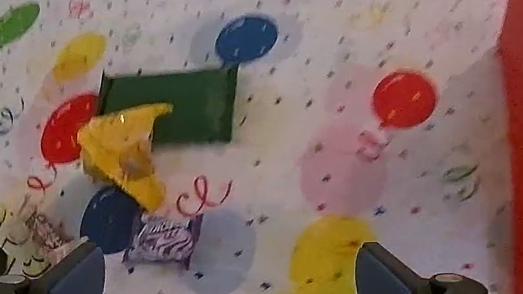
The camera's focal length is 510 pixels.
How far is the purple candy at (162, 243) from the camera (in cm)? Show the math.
Real size ≈ 2.3 cm
Edge pixels: (162, 217), (162, 265)
Size in the image = 265 - 217 = 48 px
Distance from the camera = focal length · real size / size in the image = 510 · 2.3 / 48 = 24.4 cm
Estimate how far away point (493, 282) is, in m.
0.195
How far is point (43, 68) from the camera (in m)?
0.340
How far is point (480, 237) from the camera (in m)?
0.209
